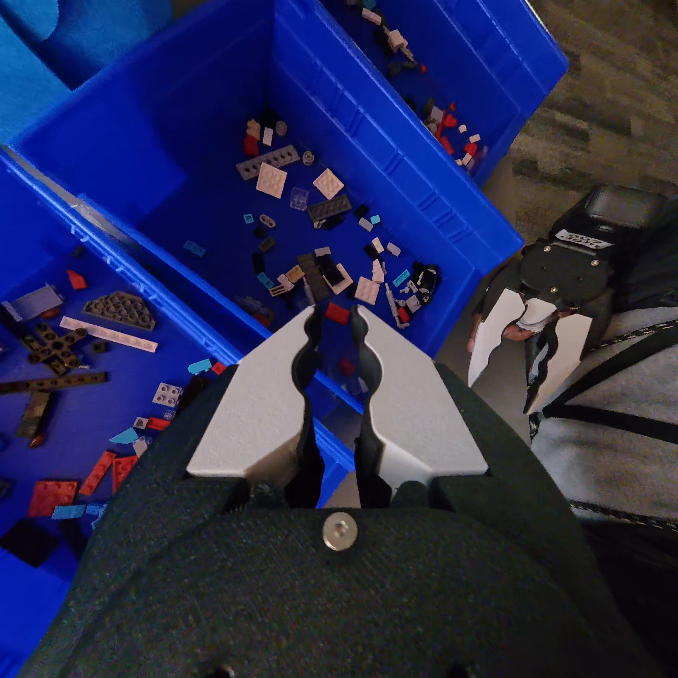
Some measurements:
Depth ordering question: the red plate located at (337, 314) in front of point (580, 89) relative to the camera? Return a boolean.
true
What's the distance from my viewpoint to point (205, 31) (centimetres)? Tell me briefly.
In camera coordinates, point (205, 31) has a depth of 18.0 centimetres.
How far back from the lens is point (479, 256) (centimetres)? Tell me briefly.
Point (479, 256) appears at a camera distance of 28.7 centimetres.
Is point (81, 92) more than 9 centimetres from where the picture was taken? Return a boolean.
true
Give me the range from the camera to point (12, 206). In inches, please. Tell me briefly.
Point (12, 206) is at a depth of 6.6 inches.
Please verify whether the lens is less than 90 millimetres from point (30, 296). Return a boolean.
false
